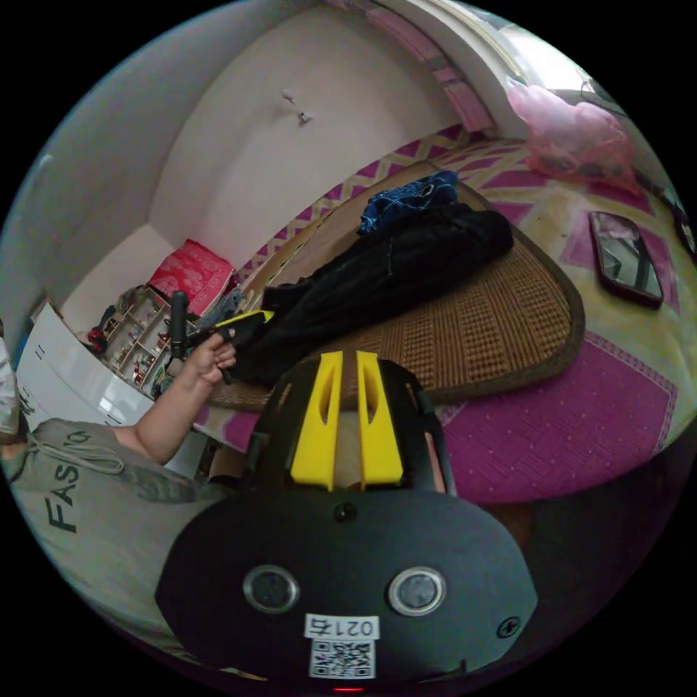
As for point 290,220 and point 454,327, the farther away is point 290,220.
As for point 282,211 and point 278,173, the farther away is point 282,211.
As for point 289,274 and point 401,329, the farther away is point 289,274.
The real-world distance between point 369,229 and point 278,173 is approximately 80 inches.
From the viewpoint of this photo, point 369,229 is 20 inches away.
